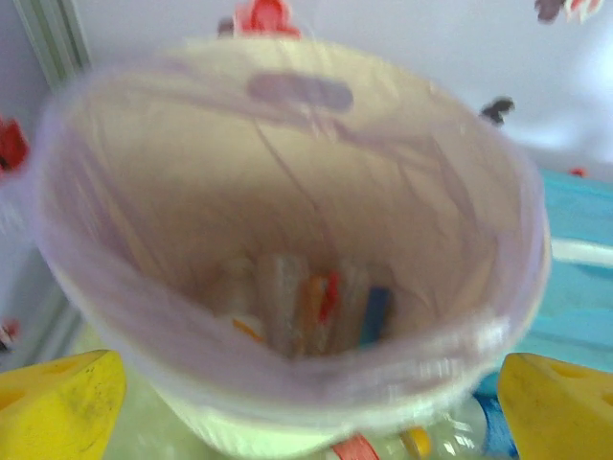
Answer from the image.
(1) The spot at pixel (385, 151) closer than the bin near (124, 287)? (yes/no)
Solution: No
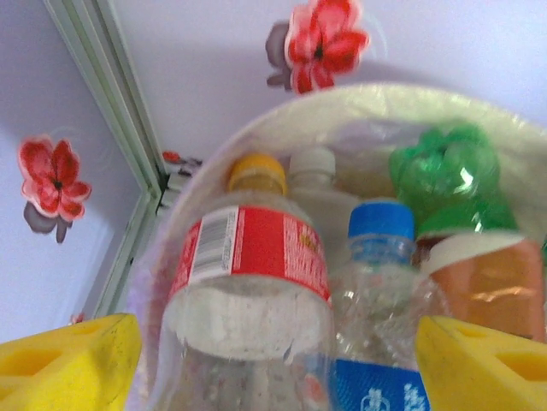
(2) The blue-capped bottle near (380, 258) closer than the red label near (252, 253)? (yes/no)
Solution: No
